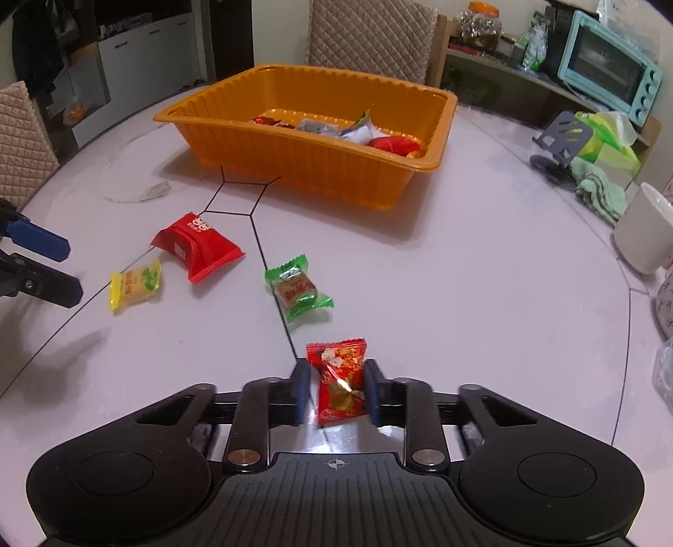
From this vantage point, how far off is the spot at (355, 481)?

51 mm

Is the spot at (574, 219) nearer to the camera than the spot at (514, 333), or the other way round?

the spot at (514, 333)

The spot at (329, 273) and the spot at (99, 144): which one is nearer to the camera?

the spot at (329, 273)

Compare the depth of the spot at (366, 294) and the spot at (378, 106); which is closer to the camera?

the spot at (366, 294)

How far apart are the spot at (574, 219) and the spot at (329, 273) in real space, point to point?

304 mm

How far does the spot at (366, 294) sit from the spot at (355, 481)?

165 mm

